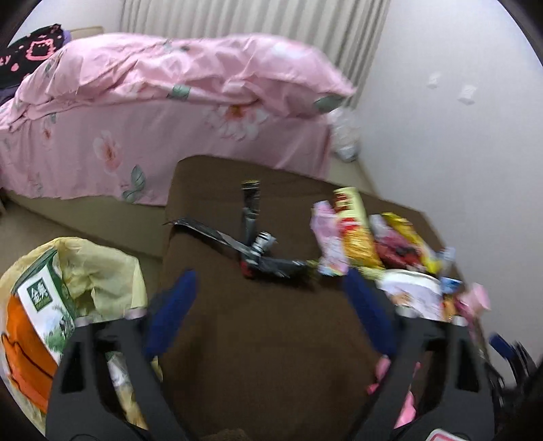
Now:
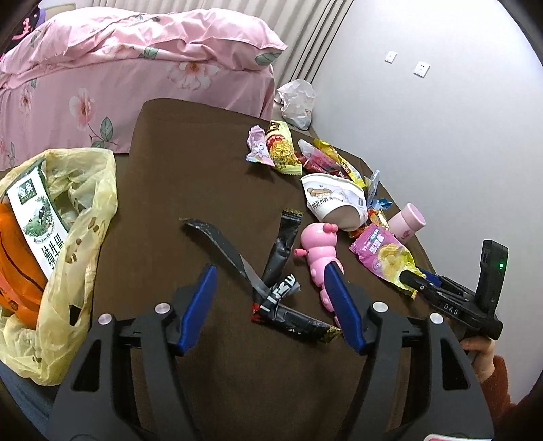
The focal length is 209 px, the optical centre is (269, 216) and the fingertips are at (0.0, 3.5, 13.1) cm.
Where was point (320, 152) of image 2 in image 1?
[393, 232]
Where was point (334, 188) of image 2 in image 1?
[413, 290]
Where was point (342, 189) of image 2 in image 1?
[419, 288]
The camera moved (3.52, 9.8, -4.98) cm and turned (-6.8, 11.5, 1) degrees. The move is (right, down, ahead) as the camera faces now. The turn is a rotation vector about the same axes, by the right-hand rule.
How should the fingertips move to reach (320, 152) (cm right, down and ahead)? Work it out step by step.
In image 1: (393, 232)
Lens distortion: too large to triangulate
Depth by eye ≈ 33.2 cm
Right of the camera ≈ 8.6 cm
Down from the camera ≈ -10.8 cm
Offset = (right, down, depth) − fingertips = (8.6, -10.8, 33.2) − (0.0, 3.5, 13.1) = (8.6, -14.3, 20.1) cm
Would closing now pinch that exact spot? no
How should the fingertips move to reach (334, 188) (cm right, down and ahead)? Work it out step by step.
In image 1: (413, 290)
Lens distortion: too large to triangulate
Depth by eye ≈ 27.9 cm
Right of the camera ≈ 9.0 cm
Down from the camera ≈ -3.9 cm
Offset = (right, down, depth) − fingertips = (9.0, -3.9, 27.9) − (0.0, 3.5, 13.1) = (9.0, -7.4, 14.8) cm
Would closing now pinch that exact spot? no
